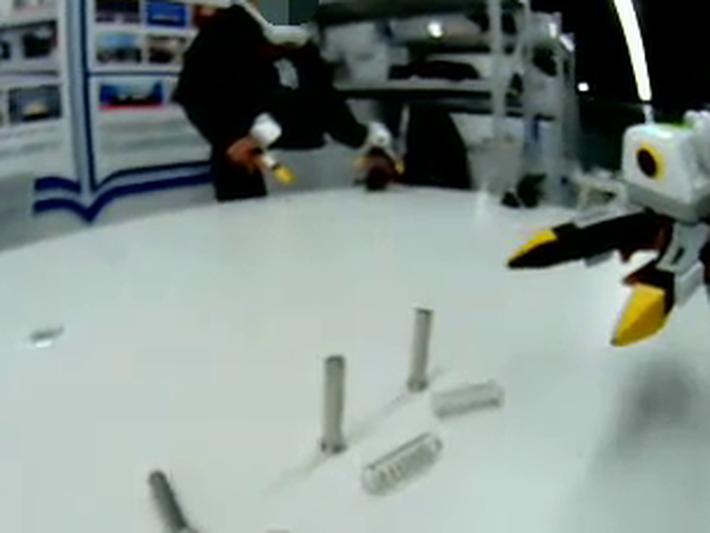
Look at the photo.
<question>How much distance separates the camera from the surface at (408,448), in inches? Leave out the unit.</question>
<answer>10.2</answer>
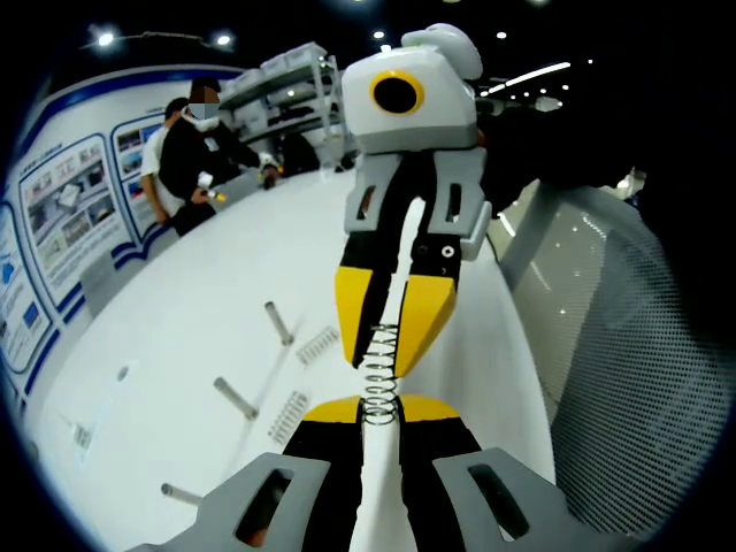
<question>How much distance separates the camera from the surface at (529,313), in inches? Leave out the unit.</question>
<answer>10.3</answer>
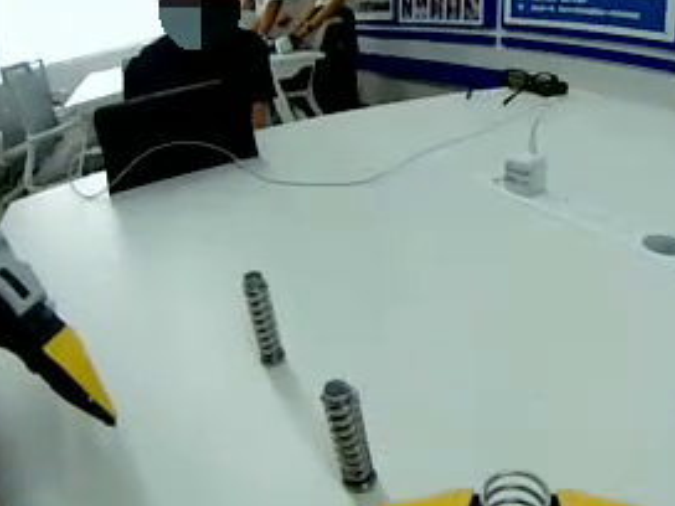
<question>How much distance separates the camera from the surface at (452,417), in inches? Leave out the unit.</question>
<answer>10.0</answer>
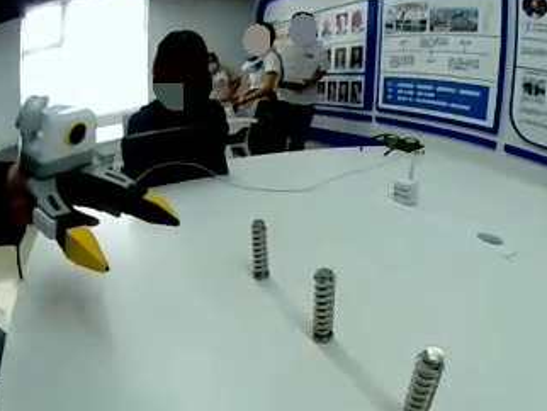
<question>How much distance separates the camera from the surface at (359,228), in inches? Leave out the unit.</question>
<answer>18.5</answer>
